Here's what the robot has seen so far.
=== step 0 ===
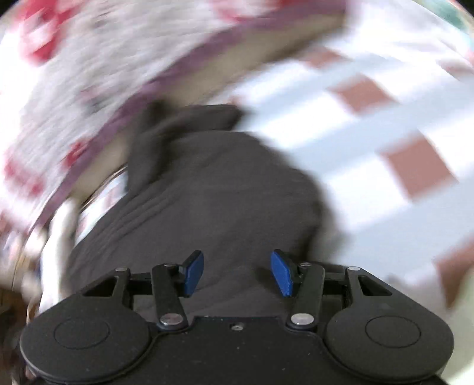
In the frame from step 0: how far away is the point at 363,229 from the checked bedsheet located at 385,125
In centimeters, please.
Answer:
about 11.1 centimeters
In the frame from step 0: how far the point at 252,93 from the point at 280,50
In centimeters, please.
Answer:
about 13.2 centimeters
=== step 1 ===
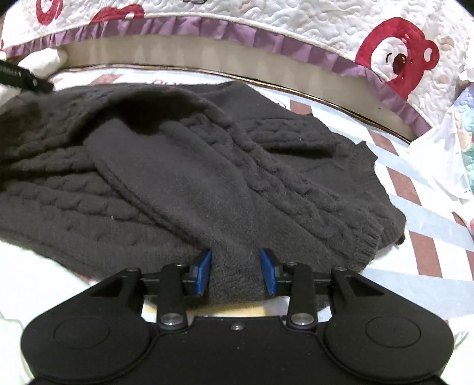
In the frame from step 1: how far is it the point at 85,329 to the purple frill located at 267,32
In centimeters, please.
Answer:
about 49.3 centimeters
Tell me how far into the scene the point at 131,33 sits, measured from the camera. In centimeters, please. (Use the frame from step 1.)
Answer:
about 36.2 centimeters
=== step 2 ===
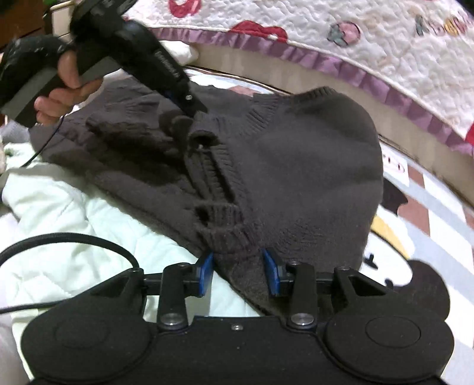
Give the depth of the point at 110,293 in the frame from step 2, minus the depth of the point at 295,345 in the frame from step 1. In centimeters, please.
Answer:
2.4 centimeters
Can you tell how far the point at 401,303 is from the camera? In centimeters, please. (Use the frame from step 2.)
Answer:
about 5.4 centimeters
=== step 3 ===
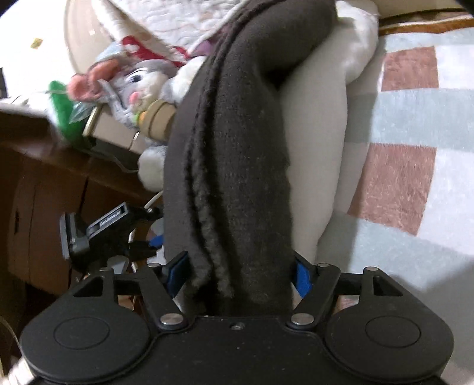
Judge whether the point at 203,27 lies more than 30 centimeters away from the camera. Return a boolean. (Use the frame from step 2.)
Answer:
true
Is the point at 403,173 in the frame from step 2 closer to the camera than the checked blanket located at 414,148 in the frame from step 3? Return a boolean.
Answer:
false
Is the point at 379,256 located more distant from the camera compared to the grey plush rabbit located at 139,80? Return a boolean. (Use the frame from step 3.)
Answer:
false
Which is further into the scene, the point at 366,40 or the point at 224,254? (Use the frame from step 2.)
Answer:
the point at 366,40
